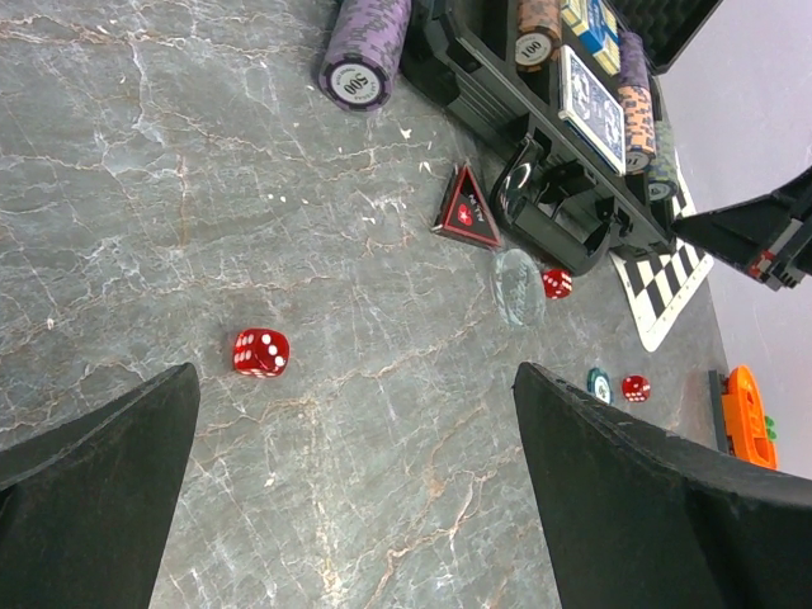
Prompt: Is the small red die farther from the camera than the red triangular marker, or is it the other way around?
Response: the red triangular marker

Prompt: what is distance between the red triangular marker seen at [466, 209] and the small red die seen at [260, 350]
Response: 19.4 cm

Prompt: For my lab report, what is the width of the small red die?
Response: 2.4 cm

